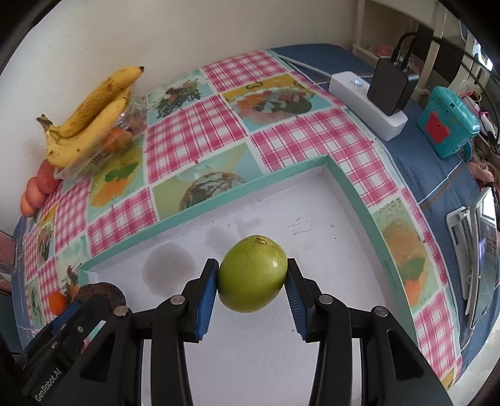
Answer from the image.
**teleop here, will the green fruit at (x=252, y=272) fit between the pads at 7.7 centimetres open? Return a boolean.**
true

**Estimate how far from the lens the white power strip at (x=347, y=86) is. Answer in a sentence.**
In camera coordinates, the white power strip at (x=347, y=86) has a depth of 18.6 centimetres.

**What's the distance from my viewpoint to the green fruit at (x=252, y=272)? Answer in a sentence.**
From where the picture was taken, the green fruit at (x=252, y=272) is about 9.9 centimetres away.

